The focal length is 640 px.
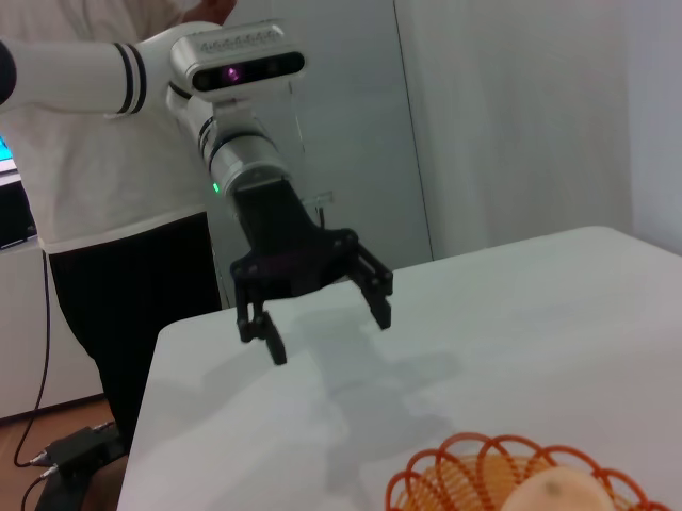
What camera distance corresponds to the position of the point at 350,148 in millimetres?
1945

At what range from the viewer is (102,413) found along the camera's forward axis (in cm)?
216.4

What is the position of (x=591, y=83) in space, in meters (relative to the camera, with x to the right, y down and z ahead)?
(0.340, -0.243, 0.910)

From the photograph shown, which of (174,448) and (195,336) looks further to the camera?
(195,336)

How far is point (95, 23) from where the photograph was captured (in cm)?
91.0

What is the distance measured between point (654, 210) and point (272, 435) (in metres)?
0.585

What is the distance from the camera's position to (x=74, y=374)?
2177mm

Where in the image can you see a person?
(108,160)

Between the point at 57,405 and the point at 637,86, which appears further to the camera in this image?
the point at 57,405

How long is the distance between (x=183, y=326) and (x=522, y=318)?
402 millimetres

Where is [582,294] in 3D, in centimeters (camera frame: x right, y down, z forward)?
(25.7, 4.1, 71.2)

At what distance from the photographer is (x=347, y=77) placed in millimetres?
1865

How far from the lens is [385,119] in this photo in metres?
1.902

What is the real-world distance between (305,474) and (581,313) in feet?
1.128

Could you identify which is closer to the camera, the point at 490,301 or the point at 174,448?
the point at 174,448

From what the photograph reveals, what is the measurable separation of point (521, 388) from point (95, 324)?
78.6cm

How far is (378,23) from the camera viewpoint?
5.907ft

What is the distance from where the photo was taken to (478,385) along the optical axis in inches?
22.21
